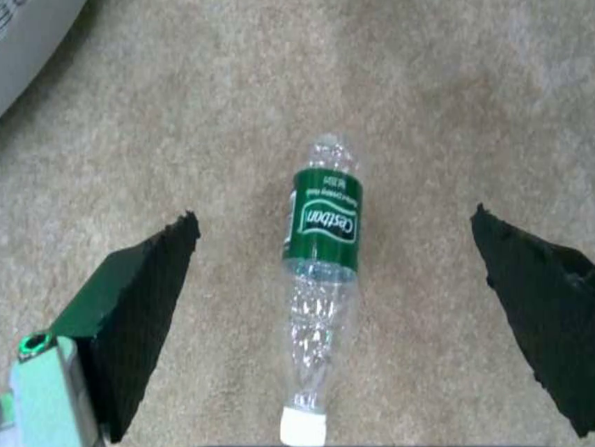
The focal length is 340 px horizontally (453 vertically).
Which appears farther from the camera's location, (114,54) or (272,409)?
(114,54)

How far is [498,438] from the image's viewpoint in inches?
10.63

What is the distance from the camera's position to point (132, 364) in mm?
83

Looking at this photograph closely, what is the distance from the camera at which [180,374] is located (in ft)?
0.92

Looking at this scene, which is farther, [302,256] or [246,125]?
[246,125]

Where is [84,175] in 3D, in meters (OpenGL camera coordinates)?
(-0.199, 0.034, -0.322)

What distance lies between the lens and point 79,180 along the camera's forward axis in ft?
1.05

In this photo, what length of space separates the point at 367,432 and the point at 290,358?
8.3cm

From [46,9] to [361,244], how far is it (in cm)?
30.6

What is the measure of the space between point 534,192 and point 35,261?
1.531ft

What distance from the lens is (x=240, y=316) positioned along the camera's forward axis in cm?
29.3

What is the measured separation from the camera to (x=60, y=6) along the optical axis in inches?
11.84

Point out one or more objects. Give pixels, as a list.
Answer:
- clear bottle (320, 254)

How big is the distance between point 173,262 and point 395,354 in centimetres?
23.1

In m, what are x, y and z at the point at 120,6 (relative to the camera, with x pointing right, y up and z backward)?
(-0.192, 0.177, -0.375)

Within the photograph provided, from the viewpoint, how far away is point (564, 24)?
0.38 m

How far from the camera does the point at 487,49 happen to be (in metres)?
0.37
